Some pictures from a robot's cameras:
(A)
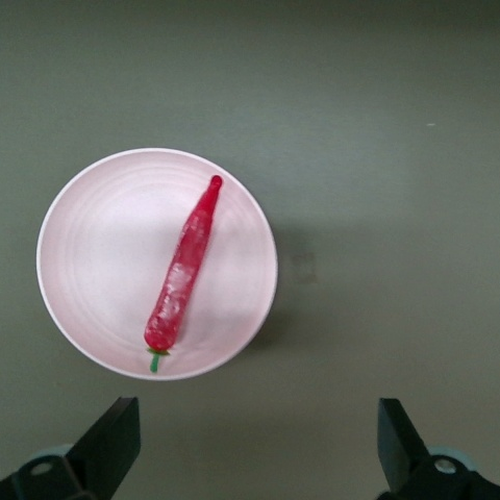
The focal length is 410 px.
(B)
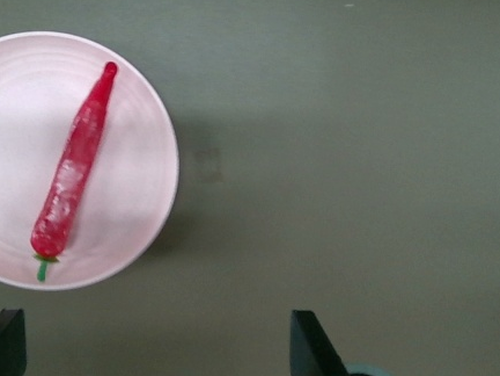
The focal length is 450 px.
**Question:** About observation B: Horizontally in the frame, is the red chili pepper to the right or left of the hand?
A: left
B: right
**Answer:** A

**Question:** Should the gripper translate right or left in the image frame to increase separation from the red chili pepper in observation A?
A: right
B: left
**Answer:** A

